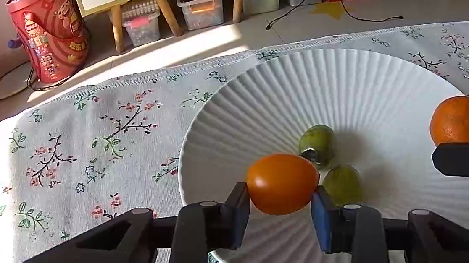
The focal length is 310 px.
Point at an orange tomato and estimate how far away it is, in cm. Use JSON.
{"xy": [283, 183], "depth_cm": 13.9}
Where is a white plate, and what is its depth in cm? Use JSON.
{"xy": [378, 102], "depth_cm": 24.2}
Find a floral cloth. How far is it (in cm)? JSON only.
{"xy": [59, 168], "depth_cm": 22.1}
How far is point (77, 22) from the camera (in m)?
0.92
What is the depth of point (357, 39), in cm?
36.1
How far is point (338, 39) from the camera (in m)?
0.36
